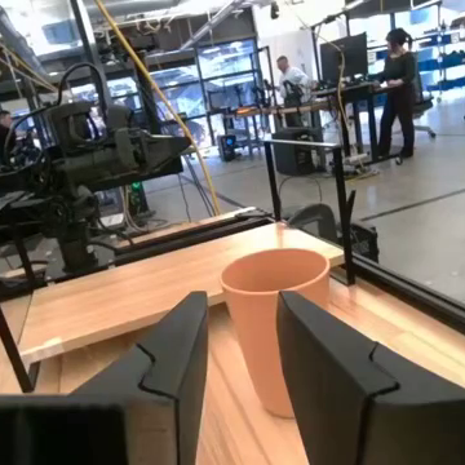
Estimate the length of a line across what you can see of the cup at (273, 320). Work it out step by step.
Physical size: about 13.7 cm
Opposite edges: (270, 413), (276, 249)
Apparent size = sqrt((276 - 270)^2 + (413 - 249)^2) = 164 px
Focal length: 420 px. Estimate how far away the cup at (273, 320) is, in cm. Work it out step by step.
Distance = focal length * physical size / apparent size = 420 * 13.7 / 164 = 35.1 cm
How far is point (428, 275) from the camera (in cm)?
236.0
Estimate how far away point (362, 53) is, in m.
4.551
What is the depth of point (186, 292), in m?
0.508
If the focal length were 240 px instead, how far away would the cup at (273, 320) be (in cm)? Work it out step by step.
Distance = focal length * physical size / apparent size = 240 * 13.7 / 164 = 20.0 cm
